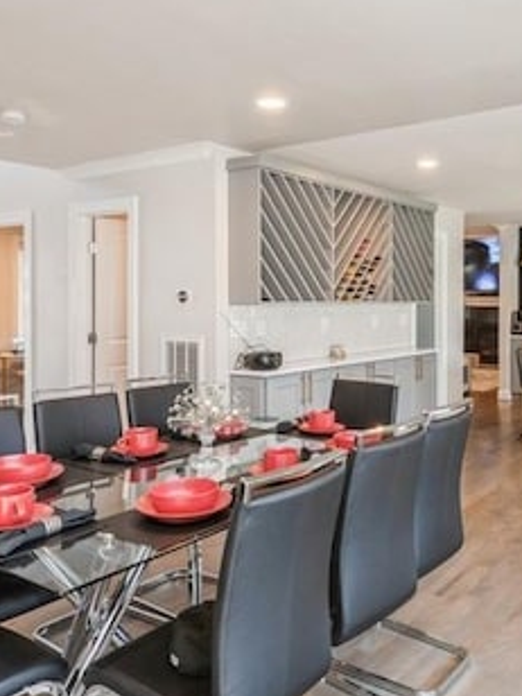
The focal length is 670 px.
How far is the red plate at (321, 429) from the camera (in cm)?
326.2
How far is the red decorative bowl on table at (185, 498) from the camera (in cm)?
207.6
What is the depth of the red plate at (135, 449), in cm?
274.2
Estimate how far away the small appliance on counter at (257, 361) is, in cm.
498.4
